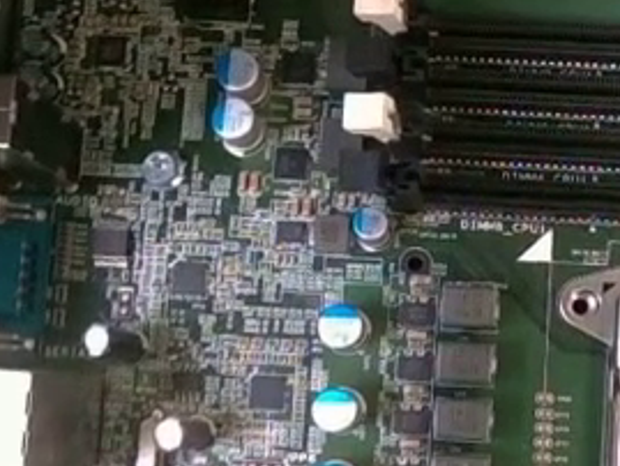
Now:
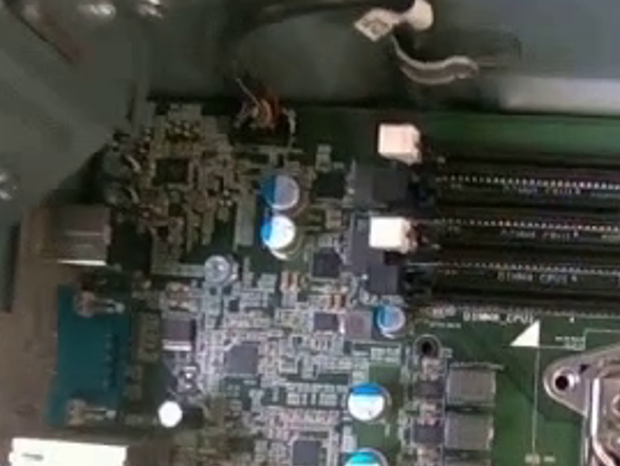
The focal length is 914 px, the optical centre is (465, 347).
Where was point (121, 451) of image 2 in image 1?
[24, 378]
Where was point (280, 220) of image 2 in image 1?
[234, 104]
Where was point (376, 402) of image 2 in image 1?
[352, 326]
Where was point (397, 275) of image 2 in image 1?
[377, 167]
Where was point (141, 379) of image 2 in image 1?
[66, 302]
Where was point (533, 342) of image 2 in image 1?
[545, 256]
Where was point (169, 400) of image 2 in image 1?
[97, 325]
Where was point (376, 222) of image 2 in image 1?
[351, 99]
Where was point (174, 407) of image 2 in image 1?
[100, 331]
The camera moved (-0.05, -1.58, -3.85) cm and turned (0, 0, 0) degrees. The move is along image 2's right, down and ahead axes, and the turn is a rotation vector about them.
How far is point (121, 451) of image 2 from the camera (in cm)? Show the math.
In image 1: (24, 378)
Lens distortion: small
Without the rotation = (24, 378) rotated by (0, 0, 0) degrees = (24, 378)
Shift in x = 24 - 121 = -97 px
Pixels from centre = 24 - 465 = -441 px
Depth = (focal length × move right - pixels from centre × move ahead) / shift = (914 × (-0.05) - (-441) × (-3.85)) / (-97) = (-45.7 - 1697.85) / (-97) = -1743.55 / (-97) = 18.0 cm
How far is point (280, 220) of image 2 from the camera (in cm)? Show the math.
In image 1: (234, 104)
Lens distortion: small
Without the rotation = (234, 104) rotated by (0, 0, 0) degrees = (234, 104)
Shift in y = 104 - 220 = -116 px
Pixels from centre = 104 - 347 = -243 px
Depth = (focal length × move down - pixels from centre × move ahead) / shift = (914 × (-1.58) - (-243) × (-3.85)) / (-116) = (-1444.12 - 935.55) / (-116) = -2379.67 / (-116) = 20.5 cm
